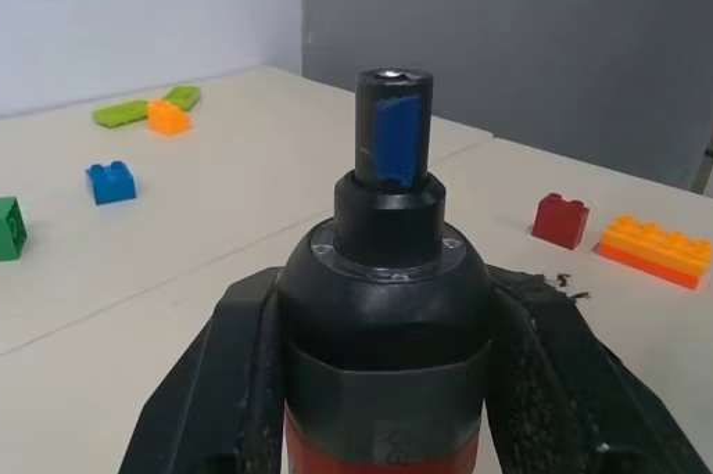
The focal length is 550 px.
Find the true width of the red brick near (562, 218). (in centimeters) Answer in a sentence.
The physical width of the red brick near (562, 218) comes out to 3.3 cm.
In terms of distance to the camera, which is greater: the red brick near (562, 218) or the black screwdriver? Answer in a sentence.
Depth comparison of the red brick near (562, 218) and the black screwdriver: the farther is the red brick.
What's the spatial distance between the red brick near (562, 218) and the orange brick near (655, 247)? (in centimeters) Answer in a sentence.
As the crow flies, the red brick near (562, 218) to the orange brick near (655, 247) is 5.9 cm.
